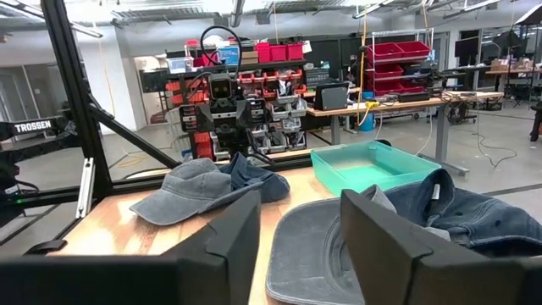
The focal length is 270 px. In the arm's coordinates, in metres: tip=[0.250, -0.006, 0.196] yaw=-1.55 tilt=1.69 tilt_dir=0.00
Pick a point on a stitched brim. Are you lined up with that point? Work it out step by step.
Stitched brim: at (311, 275)
Spot straight below the gripper: below the image
Error right in the image ≈ 0.017 m
Error up in the image ≈ 0.209 m
Image right, in the arm's axes = (cos(yaw), sin(yaw)) = (cos(-1.55), sin(-1.55)) = (0.021, -1.000)
Image up, in the arm's axes = (-sin(yaw), cos(yaw)) = (1.000, 0.021)
Move = error right × image right + error up × image up = 0.017 × (0.021, -1.000) + 0.209 × (1.000, 0.021) = (0.209, -0.013) m
New position = tip + move = (0.250, -0.006) + (0.209, -0.013) = (0.459, -0.019) m
Length of the move = √(0.209² + (-0.013)²) = 0.209 m
Lined up (within 0.02 m)? 0.209 ≥ 0.02, so no
